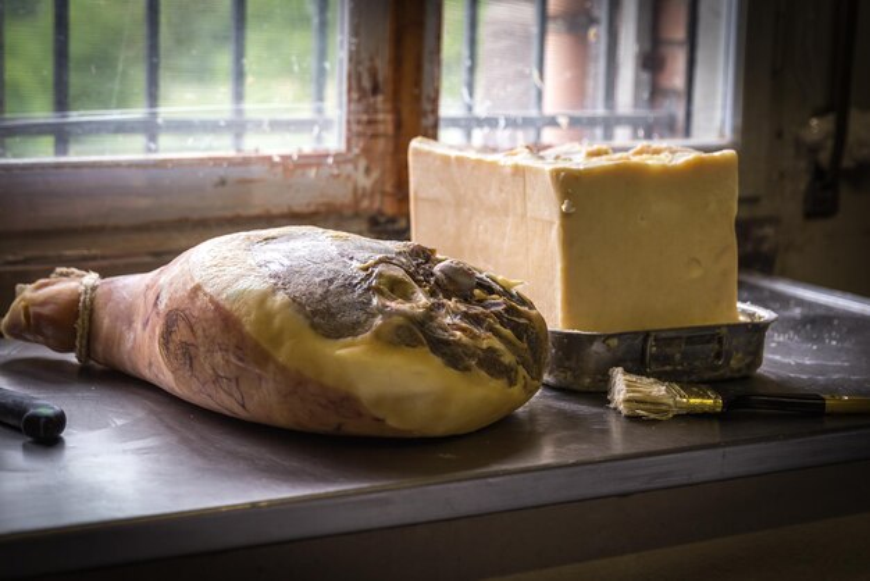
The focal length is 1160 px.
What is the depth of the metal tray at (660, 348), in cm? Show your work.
Edge pixels: (546, 370), (766, 335)
True size ≈ 29.0 cm
Size in the image = sqrt((766 - 546)^2 + (370 - 335)^2) = 223 px
Depth = focal length * true size / size in the image = 1160 * 29.0 / 223 = 150.9 cm
